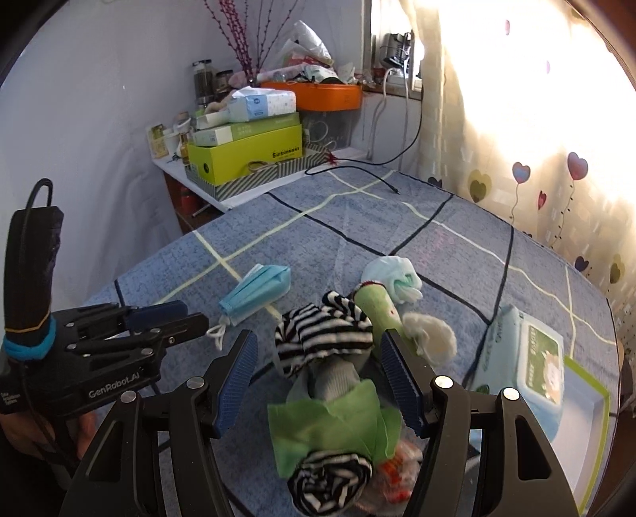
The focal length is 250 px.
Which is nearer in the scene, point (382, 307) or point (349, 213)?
point (382, 307)

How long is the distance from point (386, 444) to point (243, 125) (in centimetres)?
57.9

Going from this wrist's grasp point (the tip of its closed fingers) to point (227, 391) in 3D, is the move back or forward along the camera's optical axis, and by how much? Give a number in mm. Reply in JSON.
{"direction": "back", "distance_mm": 57}

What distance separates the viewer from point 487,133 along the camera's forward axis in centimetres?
37.5

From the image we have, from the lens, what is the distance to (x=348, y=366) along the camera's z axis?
0.16 m

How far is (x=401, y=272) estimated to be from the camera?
0.772ft

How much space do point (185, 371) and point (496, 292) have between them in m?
0.40

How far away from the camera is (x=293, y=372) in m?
0.15

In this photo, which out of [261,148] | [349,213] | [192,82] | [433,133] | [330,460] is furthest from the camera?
[192,82]

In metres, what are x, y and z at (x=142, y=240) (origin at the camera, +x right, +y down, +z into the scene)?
(-0.823, -0.142, 0.940)

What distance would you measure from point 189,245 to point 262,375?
0.795 feet

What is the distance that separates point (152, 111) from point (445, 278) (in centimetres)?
113.2

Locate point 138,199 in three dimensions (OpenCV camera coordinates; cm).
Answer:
(-78.7, -31.3, 83.4)

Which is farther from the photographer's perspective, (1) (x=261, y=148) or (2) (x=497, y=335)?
(1) (x=261, y=148)

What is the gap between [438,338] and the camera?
0.14 m

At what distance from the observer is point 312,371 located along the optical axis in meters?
0.16

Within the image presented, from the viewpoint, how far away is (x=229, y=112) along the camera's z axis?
457mm

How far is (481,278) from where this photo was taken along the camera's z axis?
0.30 metres

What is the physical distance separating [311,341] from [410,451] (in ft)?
0.38

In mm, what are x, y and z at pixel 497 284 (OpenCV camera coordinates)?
(266, 20, 290)

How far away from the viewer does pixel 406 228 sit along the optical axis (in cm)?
37.8

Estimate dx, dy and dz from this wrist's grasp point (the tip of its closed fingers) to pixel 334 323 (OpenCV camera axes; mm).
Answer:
(9, -4, 18)

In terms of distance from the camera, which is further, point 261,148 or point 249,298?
point 261,148

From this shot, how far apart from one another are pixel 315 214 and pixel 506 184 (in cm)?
42.3

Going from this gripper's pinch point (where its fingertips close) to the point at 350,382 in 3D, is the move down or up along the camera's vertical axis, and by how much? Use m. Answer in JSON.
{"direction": "down", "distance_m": 0.040}

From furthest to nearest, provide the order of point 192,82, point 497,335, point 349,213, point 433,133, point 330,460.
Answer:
point 192,82, point 433,133, point 349,213, point 497,335, point 330,460

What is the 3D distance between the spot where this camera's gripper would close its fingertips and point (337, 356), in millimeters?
41
